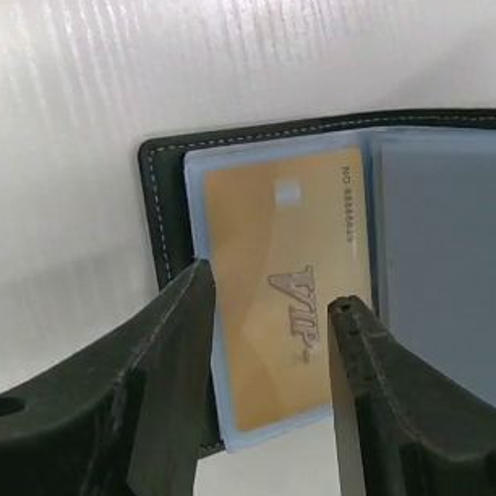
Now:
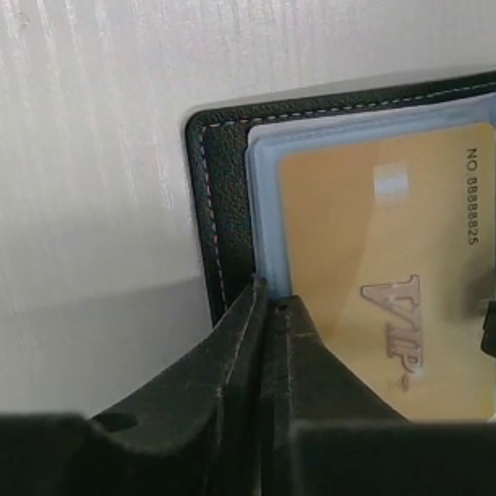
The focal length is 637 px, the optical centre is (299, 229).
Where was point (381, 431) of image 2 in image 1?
on the gripper
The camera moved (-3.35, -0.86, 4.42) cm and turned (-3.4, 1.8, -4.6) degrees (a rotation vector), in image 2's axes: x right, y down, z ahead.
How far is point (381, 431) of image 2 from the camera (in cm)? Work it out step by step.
In image 1: it moves with the camera, so can't triangulate
Depth by eye ≈ 3.3 cm
